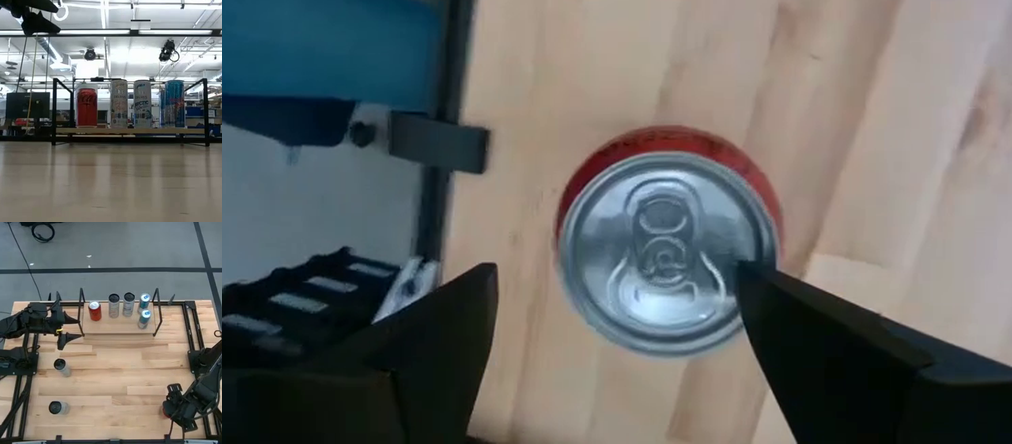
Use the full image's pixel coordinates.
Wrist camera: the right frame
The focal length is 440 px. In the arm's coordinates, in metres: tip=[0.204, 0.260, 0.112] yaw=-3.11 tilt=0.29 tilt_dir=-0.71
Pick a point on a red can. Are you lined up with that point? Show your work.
Red can: pixel (667, 249)
Going straight down, the gripper lands at: (624, 275)
Offset right in the picture ≈ 0.010 m
Offset up in the picture ≈ 0.008 m
Picture right, in the arm's axes = (cos(yaw), sin(yaw)) = (cos(-3.11), sin(-3.11)) = (-1.000, -0.032)
Picture up, in the arm's axes = (-sin(yaw), cos(yaw)) = (0.032, -1.000)
Move = offset right × picture right + offset up × picture up = 0.010 × (-1.000, -0.032) + 0.008 × (0.032, -1.000) = (-0.010, -0.008) m
Goal = tip + move = (0.204, 0.260) + (-0.010, -0.008) = (0.194, 0.252) m
Length of the move = √((-0.010)² + (-0.008)²) = 0.013 m
Lined up (within 0.02 m)? 0.013 < 0.02, so yes
